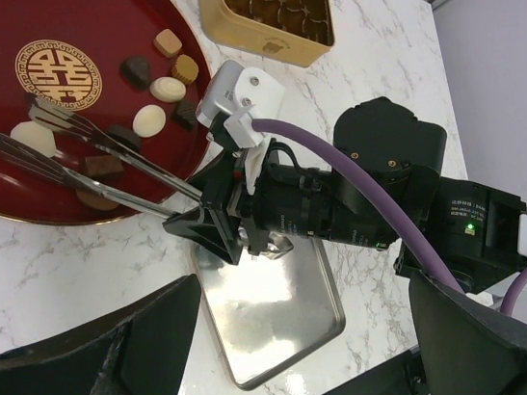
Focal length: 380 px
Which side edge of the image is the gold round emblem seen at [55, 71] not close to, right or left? Right.
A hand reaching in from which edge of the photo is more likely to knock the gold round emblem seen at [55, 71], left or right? Left.
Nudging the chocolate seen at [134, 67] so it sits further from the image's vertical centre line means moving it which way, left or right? Left.
